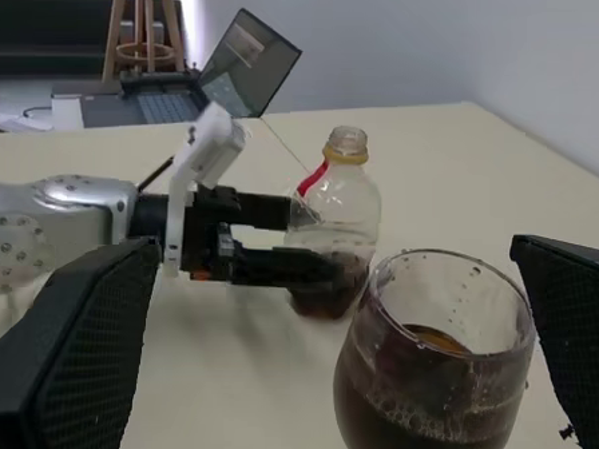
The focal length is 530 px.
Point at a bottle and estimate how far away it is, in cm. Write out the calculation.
Location: (336, 209)
Edges: (315, 317), (353, 127)
Apparent size = √((353 − 315)² + (317 − 127)²) = 194 px
Actual size ≈ 14.6 cm
Distance from the camera = focal length × actual size / apparent size = 530 × 14.6 / 194 = 39.9 cm
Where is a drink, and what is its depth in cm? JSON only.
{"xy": [421, 441], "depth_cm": 18.6}
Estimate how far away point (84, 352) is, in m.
0.07
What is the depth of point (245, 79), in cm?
92.8
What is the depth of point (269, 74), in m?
0.89
